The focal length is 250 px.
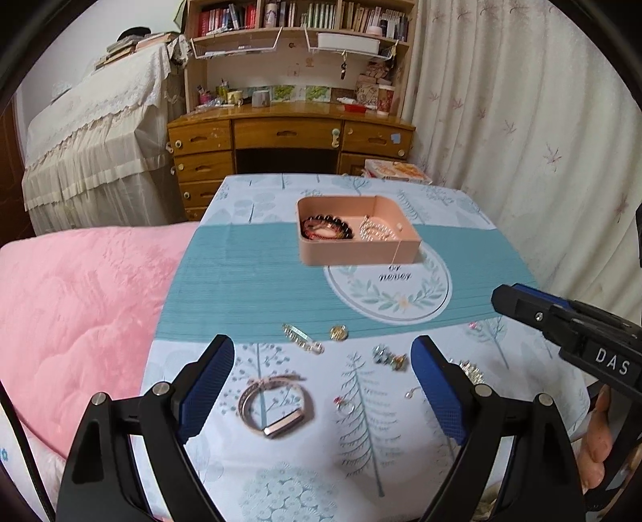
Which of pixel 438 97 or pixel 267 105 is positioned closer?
pixel 438 97

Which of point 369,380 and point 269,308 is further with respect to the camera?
point 269,308

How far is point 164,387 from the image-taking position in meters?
0.07

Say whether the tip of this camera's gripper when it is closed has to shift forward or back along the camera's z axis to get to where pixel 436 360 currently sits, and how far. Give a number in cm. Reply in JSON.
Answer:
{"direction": "back", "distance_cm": 4.2}

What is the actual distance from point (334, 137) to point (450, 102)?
548 mm

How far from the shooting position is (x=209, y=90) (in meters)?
1.12

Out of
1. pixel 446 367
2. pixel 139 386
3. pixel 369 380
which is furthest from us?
pixel 139 386

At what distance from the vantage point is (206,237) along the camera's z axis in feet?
1.28

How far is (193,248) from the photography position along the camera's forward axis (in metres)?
0.37

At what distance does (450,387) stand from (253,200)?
0.48 metres

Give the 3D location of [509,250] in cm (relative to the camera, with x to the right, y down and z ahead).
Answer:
(42.7, -5.0, 43.2)

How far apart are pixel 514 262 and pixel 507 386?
0.981 feet

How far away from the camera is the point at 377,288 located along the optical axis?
33.4cm

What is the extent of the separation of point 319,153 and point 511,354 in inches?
46.86

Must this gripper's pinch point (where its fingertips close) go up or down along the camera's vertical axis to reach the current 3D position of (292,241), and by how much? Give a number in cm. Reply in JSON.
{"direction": "up", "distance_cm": 8.4}

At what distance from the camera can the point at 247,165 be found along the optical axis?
1.19 meters

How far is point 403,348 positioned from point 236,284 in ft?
0.76

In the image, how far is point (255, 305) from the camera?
302mm

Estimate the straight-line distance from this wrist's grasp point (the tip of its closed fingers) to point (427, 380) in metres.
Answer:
0.06

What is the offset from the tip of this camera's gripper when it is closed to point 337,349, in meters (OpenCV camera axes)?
(0.020, 0.052, 0.137)

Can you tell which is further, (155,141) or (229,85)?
(229,85)

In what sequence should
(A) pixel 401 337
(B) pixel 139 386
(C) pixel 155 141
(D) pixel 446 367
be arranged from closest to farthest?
(D) pixel 446 367, (A) pixel 401 337, (B) pixel 139 386, (C) pixel 155 141

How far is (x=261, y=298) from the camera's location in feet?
1.02

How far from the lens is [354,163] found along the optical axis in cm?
109.0

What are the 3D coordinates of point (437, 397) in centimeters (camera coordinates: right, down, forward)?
(4.6, 4.9, 8.0)

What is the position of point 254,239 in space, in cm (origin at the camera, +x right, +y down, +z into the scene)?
(-10.5, -5.4, 39.1)

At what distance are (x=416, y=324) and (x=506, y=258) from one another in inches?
12.11
